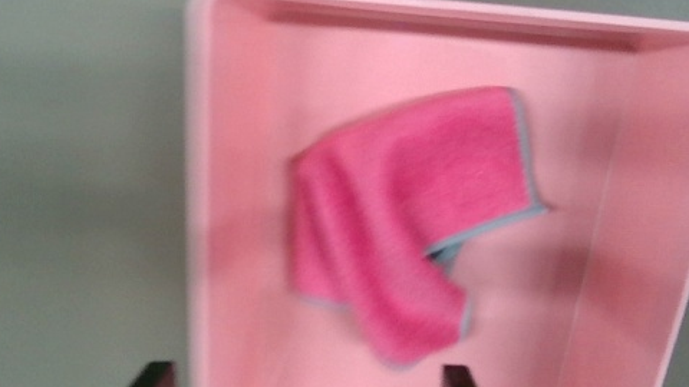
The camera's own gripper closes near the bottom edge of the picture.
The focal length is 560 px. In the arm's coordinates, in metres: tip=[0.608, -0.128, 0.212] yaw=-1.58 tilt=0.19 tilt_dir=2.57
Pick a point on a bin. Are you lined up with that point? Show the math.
Bin: pixel (224, 270)
Where the gripper would land: (359, 200)
Offset right in the image: about -0.075 m
Offset up in the image: about -0.032 m
Image right, in the arm's axes = (cos(yaw), sin(yaw)) = (cos(-1.58), sin(-1.58)) = (-0.009, -1.000)
Image up, in the arm's axes = (-sin(yaw), cos(yaw)) = (1.000, -0.009)
Move = offset right * image right + offset up * image up = -0.075 * (-0.009, -1.000) + (-0.032) * (1.000, -0.009) = (-0.031, 0.075) m
Target = tip + move = (0.608, -0.128) + (-0.031, 0.075) = (0.577, -0.053) m
Length of the move = sqrt((-0.031)^2 + 0.075^2) = 0.081 m
Lined up (within 0.02 m)? 0.081 >= 0.02, so no
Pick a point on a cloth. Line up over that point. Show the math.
Cloth: pixel (411, 232)
Where the gripper would land: (359, 200)
Offset right in the image: about 0.032 m
Offset up in the image: about -0.020 m
Image right, in the arm's axes = (cos(yaw), sin(yaw)) = (cos(-1.58), sin(-1.58)) = (-0.009, -1.000)
Image up, in the arm's axes = (-sin(yaw), cos(yaw)) = (1.000, -0.009)
Move = offset right * image right + offset up * image up = 0.032 * (-0.009, -1.000) + (-0.020) * (1.000, -0.009) = (-0.020, -0.032) m
Target = tip + move = (0.608, -0.128) + (-0.020, -0.032) = (0.588, -0.160) m
Length of the move = sqrt((-0.020)^2 + (-0.032)^2) = 0.038 m
Lined up before the move (within 0.02 m)? 0.038 >= 0.02, so no
